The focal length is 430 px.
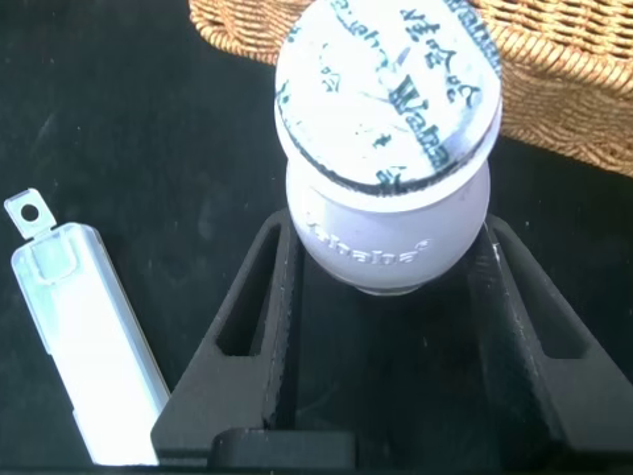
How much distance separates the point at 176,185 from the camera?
21.0 cm

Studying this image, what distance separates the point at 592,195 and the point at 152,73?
0.220 m

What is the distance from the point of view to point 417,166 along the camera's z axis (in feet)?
0.215

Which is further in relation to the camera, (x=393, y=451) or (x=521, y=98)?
(x=393, y=451)

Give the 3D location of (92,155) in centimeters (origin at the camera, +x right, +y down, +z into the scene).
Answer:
(-10.8, -4.0, 21.7)

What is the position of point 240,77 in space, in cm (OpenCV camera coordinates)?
(-3.6, -7.8, 21.4)

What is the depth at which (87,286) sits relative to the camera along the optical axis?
196 millimetres

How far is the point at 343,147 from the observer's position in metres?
0.066

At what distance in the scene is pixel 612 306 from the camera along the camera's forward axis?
18.1 centimetres

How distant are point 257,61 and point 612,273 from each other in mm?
195

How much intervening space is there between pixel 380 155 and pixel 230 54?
17.7 centimetres

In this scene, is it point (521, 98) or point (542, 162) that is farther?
point (542, 162)

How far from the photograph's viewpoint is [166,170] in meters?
0.211

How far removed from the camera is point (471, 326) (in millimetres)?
187

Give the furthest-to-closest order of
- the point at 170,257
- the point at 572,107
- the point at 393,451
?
the point at 170,257
the point at 393,451
the point at 572,107

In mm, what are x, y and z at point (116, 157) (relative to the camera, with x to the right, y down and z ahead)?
(-96, -39, 215)

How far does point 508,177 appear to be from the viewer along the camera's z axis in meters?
0.194

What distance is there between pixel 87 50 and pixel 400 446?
24.3cm

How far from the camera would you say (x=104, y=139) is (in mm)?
217

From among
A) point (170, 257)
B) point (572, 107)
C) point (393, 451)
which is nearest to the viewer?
point (572, 107)

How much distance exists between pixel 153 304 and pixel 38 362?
5.9 cm

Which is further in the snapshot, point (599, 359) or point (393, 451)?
point (393, 451)

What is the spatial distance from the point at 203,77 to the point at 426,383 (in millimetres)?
180
